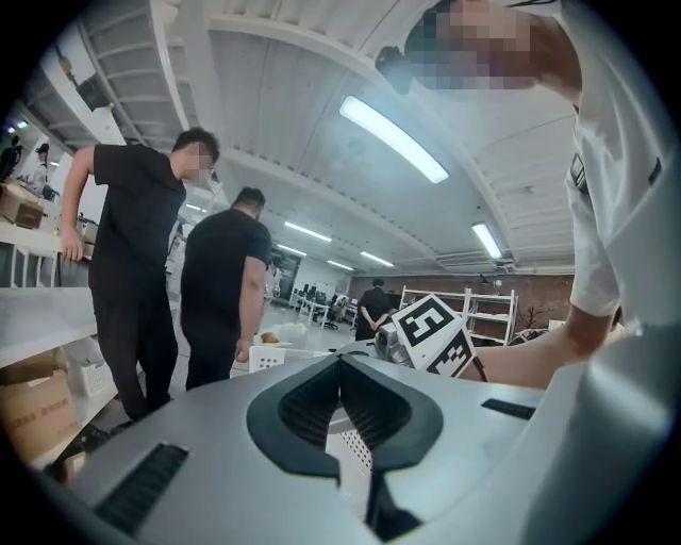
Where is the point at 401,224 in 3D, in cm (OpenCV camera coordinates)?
(133.0, -108.1, 322.4)

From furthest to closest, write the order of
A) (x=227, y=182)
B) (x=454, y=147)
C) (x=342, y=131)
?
(x=227, y=182), (x=342, y=131), (x=454, y=147)

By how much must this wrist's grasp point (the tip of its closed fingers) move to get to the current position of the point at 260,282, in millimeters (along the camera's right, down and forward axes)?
(-346, -20, 541)

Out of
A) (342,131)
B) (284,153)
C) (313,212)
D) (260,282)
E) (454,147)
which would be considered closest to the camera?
(260,282)

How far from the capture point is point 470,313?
3.13m

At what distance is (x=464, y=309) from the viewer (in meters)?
3.10

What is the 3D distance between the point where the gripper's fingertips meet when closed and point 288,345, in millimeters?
2156

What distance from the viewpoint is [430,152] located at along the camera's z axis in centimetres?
145.4

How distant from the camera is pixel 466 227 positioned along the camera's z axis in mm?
2507

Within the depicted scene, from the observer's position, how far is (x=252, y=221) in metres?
0.72

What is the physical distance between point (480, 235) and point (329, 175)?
2.59 metres

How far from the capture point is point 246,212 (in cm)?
80.2

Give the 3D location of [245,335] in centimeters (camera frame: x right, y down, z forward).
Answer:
(-41.7, 27.2, 63.5)

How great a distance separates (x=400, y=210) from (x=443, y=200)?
0.80 meters

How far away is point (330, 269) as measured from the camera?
5437mm

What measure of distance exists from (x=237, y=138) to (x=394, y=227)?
10.891ft

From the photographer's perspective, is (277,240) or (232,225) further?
(277,240)

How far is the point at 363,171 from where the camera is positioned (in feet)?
6.96

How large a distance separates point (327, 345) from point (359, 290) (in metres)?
2.35

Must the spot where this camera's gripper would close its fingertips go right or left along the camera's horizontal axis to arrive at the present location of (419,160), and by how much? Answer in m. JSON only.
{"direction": "right", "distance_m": 0.772}

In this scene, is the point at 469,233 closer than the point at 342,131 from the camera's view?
No

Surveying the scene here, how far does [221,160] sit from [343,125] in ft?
6.75

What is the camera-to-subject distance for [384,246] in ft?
14.96

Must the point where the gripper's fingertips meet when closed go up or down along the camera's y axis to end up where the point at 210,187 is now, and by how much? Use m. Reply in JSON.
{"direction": "up", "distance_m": 0.959}

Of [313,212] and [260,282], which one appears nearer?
[260,282]

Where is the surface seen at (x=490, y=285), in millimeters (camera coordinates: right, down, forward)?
(3670, 269, 3081)

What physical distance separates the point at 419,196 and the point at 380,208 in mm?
809
